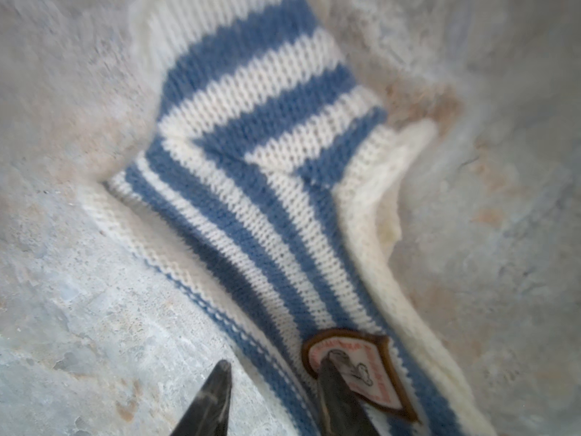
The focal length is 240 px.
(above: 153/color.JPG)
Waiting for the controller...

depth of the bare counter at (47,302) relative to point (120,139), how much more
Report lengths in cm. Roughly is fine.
2 cm
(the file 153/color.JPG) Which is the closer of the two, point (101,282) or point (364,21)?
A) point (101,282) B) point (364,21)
B)
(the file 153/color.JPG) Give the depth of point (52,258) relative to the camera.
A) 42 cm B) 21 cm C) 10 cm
C)
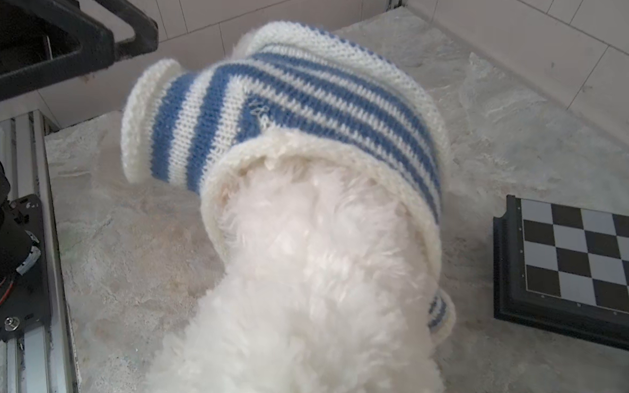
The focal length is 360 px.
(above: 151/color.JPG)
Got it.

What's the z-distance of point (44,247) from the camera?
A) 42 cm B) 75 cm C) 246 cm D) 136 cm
A)
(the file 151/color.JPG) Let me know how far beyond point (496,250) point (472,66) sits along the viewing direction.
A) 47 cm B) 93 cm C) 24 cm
C)
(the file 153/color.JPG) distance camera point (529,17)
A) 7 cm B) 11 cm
A)
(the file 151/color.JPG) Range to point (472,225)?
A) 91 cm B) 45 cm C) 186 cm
B)
